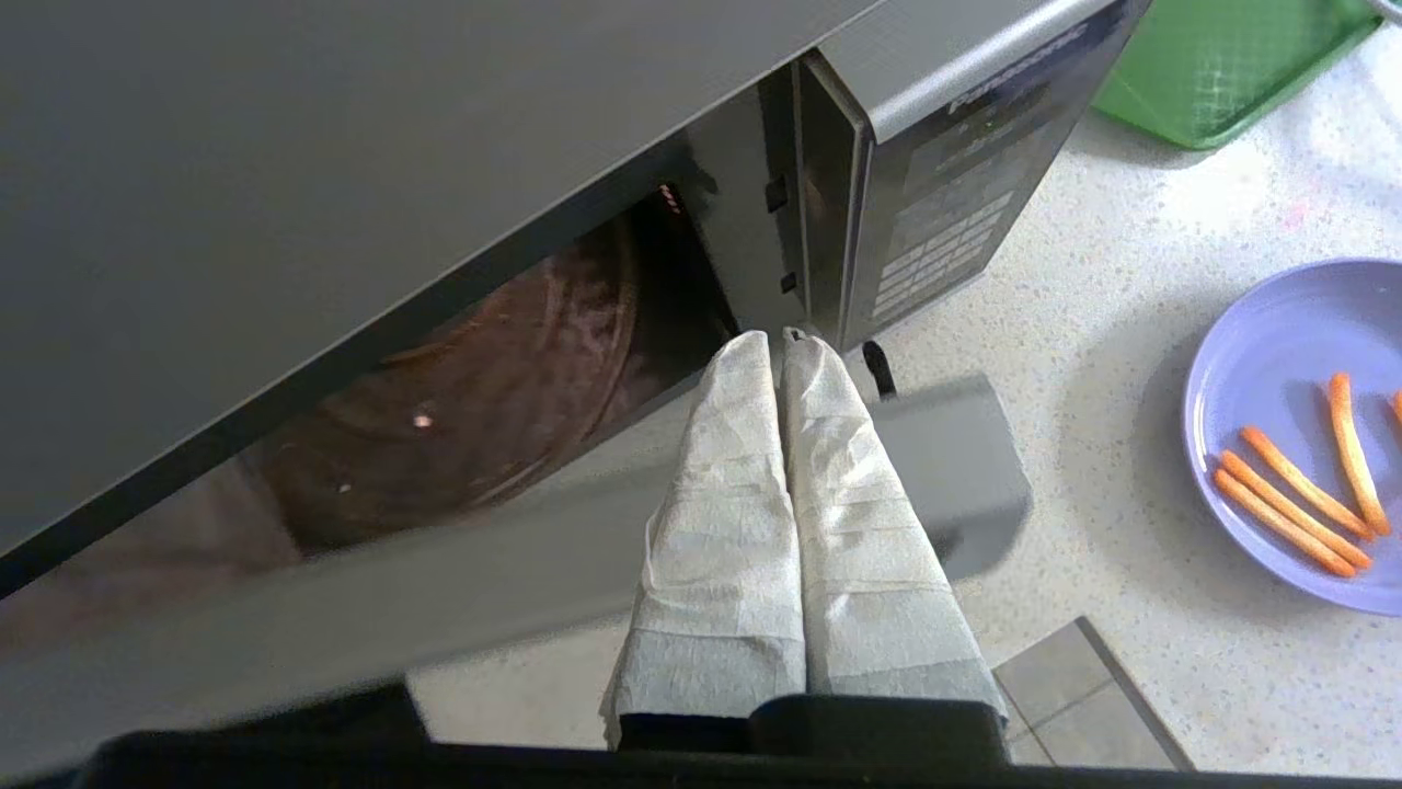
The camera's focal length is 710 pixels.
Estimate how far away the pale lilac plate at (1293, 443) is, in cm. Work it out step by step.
Real size ≈ 17.7 cm
Endpoints: (1293, 270), (1293, 584)
Size in the image = 584 − 270 = 314 px
Distance = focal length × real size ÷ size in the image = 710 × 17.7 ÷ 314 = 40.0 cm
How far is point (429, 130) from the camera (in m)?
0.18
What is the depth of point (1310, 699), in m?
0.39
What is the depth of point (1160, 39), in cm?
44.2
